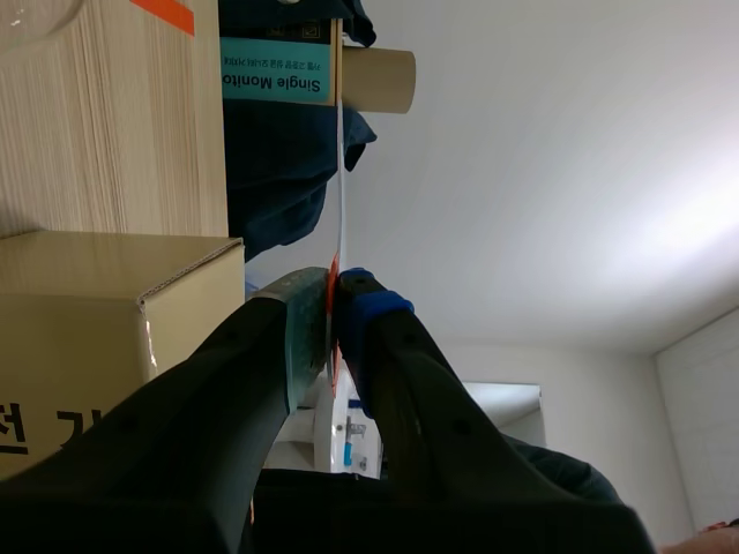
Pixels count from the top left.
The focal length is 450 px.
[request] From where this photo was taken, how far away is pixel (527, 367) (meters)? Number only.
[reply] 2.410
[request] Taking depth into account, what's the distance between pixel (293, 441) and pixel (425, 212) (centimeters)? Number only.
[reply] 142.0
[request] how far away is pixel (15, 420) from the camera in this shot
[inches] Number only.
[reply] 5.9
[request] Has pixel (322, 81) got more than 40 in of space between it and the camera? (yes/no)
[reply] No
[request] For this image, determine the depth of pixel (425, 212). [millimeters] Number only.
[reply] 1483
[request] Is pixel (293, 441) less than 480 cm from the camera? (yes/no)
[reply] Yes
